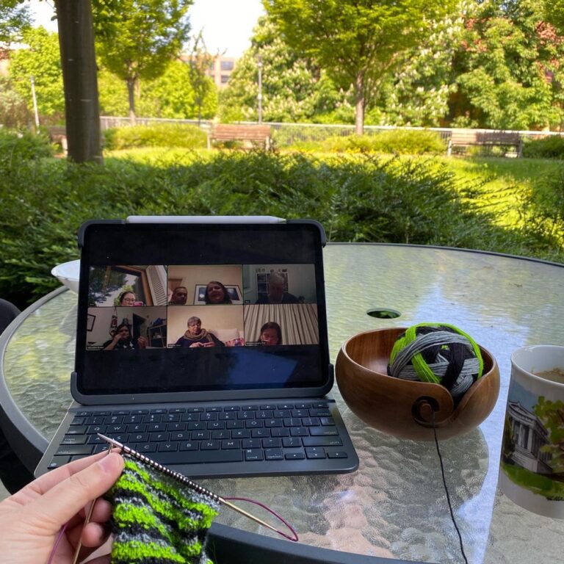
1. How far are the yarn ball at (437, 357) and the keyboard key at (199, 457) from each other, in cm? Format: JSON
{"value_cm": 22.6}
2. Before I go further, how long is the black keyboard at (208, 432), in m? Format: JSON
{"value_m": 0.255}
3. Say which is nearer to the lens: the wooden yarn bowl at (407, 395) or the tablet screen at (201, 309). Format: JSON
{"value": "wooden yarn bowl"}
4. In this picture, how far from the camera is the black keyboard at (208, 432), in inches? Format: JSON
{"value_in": 27.4}
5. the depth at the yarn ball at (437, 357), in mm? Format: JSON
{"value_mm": 656}
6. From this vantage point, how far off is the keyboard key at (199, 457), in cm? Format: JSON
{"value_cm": 66.2}
